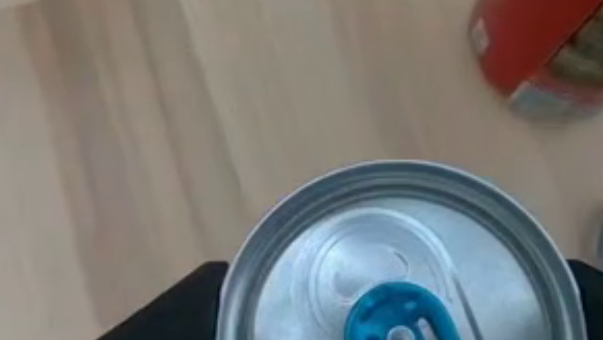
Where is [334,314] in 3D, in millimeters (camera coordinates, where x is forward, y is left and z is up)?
(93, -5, -20)

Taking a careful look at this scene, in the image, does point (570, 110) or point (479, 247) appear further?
point (570, 110)

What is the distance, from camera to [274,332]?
0.09 meters

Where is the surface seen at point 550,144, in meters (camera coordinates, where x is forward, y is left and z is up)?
(0.247, -0.094, 0.010)

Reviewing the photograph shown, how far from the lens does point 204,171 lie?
293 millimetres

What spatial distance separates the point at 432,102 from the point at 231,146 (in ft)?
0.25

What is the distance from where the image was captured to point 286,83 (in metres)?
0.25

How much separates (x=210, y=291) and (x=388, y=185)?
1.17 inches

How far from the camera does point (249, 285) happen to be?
0.09 m

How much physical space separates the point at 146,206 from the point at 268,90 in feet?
0.26

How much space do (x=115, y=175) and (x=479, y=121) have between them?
0.15 m

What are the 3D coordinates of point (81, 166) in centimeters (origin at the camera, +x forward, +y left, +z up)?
(29.4, 9.4, 0.1)

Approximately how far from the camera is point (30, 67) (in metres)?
0.30

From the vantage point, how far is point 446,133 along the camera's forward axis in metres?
0.25

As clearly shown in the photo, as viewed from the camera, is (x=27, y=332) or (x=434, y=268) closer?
(x=434, y=268)

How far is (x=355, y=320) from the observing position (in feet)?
0.30

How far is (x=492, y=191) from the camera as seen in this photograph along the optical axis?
0.10 m

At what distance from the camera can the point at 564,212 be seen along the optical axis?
0.24 metres

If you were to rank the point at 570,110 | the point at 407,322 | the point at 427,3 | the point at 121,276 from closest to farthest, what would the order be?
the point at 407,322 → the point at 570,110 → the point at 427,3 → the point at 121,276

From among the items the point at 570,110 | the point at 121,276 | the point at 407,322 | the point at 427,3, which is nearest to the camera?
the point at 407,322

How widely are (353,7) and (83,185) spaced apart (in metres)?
0.14
